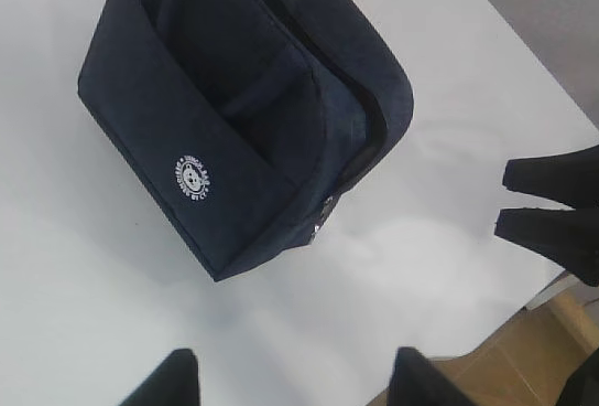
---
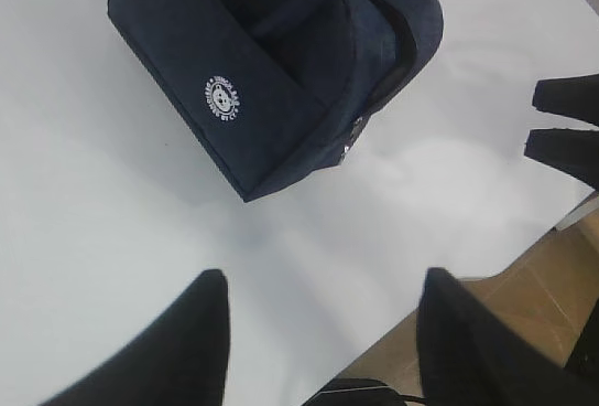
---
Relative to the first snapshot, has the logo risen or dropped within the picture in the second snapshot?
risen
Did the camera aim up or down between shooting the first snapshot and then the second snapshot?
down
